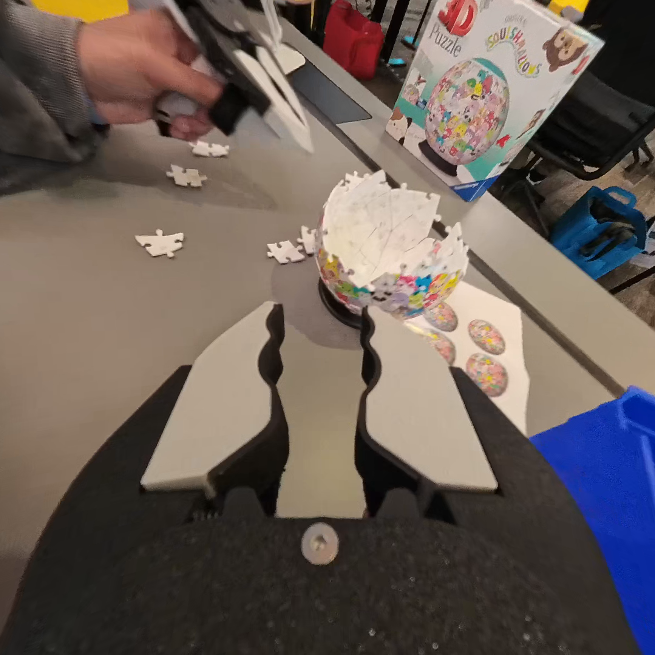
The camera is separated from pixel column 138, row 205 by 300 millimeters.
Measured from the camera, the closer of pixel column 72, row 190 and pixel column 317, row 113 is pixel column 72, row 190.
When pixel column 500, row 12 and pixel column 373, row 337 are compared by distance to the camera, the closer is pixel column 373, row 337.
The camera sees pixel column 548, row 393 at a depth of 319 millimeters.
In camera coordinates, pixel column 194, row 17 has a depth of 216 millimeters.
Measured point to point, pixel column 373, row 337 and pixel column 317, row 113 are 518 millimeters apart.
